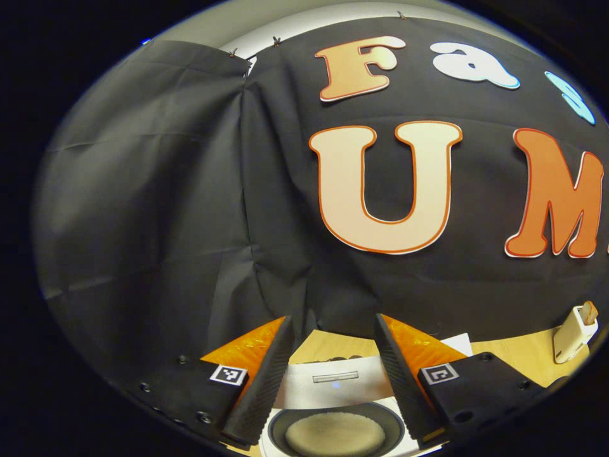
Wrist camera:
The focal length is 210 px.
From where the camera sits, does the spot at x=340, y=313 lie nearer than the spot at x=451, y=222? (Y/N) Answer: N.
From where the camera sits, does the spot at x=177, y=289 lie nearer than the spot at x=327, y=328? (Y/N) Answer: Y.
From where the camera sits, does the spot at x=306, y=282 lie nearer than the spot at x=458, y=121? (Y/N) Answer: N.
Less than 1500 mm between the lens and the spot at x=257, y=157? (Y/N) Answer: Y.
